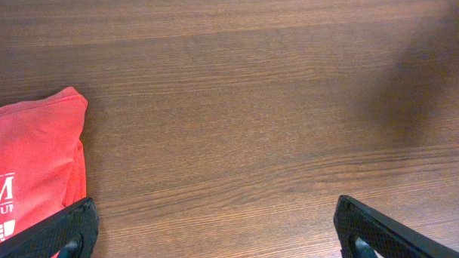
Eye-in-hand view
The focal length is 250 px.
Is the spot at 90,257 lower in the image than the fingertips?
yes
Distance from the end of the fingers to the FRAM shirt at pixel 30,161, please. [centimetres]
approx 28.2 cm
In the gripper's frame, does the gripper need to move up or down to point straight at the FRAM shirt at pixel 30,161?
down
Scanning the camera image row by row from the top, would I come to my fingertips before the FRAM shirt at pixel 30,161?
no
